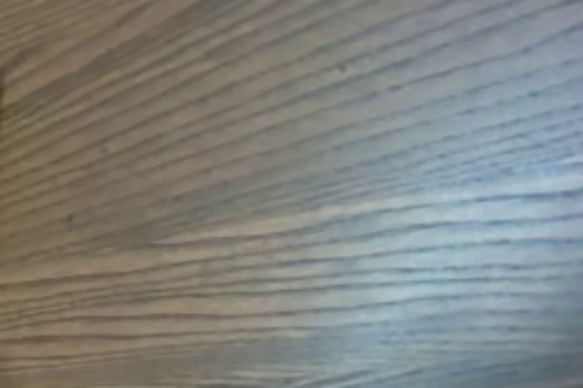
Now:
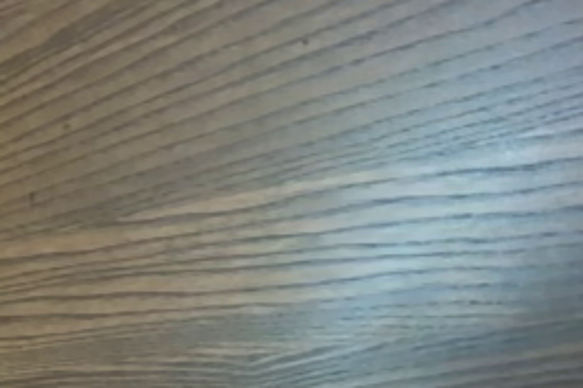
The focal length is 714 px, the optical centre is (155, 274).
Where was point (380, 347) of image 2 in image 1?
[416, 372]
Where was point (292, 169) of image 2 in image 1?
[328, 194]
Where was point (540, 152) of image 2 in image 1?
[579, 178]
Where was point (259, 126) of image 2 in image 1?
[296, 151]
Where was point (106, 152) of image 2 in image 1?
[143, 175]
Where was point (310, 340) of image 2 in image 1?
[345, 364]
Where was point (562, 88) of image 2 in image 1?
out of view
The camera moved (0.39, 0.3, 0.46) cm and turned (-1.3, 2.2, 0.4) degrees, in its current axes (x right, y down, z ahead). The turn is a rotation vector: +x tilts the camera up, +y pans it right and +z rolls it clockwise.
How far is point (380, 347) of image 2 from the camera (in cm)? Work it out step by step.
Same point in image 1: (416, 372)
Lens distortion: small
Corrected for the turn = (416, 372) rotated by (1.3, -2.2, -0.4) degrees = (385, 353)
Disparity in y = 353 - 347 = 6 px, too small to triangulate
Estimated depth: about 29.7 cm
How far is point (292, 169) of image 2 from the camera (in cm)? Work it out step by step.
Same point in image 1: (328, 194)
Lens distortion: small
Corrected for the turn = (328, 194) rotated by (1.3, -2.2, -0.4) degrees = (299, 177)
Disparity in y = 177 - 169 = 8 px, too small to triangulate
Estimated depth: about 31.2 cm
